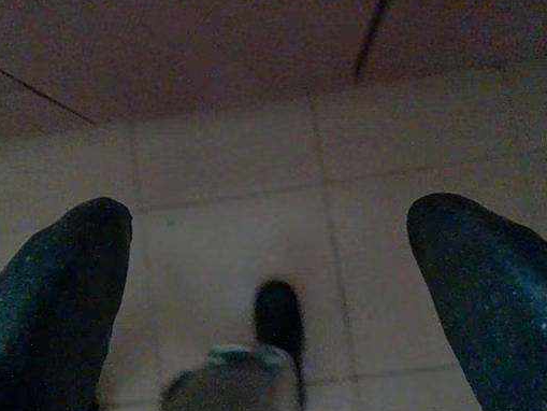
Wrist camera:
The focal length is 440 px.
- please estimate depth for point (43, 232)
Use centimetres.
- Roughly 7.6 cm.
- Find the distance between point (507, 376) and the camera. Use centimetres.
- Around 6.8 cm.
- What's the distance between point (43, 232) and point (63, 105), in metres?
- It's about 0.572 m.
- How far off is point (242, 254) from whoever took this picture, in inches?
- It's roughly 26.2 in from the lens.
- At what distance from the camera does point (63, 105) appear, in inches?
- Maybe 22.6 in.
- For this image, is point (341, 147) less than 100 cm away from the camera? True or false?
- True
